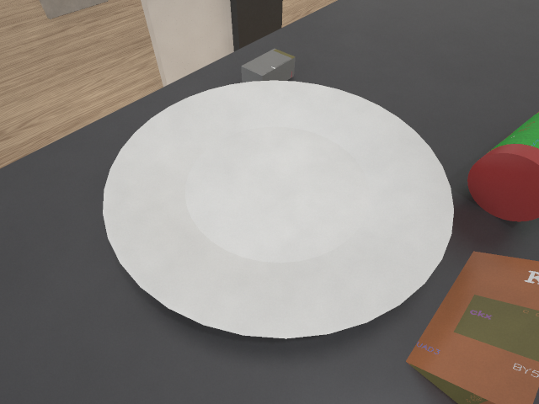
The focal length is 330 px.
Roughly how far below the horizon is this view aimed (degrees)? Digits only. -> 50
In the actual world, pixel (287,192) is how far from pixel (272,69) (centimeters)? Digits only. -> 15.1
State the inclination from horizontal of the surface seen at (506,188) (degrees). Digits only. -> 90
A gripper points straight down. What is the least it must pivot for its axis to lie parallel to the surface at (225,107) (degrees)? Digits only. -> 71
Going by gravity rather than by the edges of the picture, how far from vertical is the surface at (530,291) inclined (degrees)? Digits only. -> 54
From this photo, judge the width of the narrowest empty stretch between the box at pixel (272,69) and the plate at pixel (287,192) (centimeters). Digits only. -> 0.5
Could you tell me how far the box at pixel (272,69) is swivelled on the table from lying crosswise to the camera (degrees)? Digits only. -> 49
